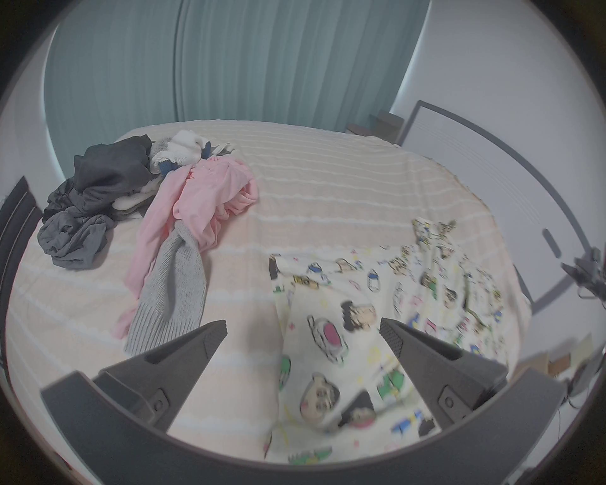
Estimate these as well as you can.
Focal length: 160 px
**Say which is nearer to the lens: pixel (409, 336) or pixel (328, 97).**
Pixel (409, 336).

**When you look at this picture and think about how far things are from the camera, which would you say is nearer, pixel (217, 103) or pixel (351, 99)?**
Pixel (217, 103).

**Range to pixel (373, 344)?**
18.4 centimetres.

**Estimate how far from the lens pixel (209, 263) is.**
22.2 centimetres.

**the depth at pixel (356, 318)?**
20.6 centimetres.

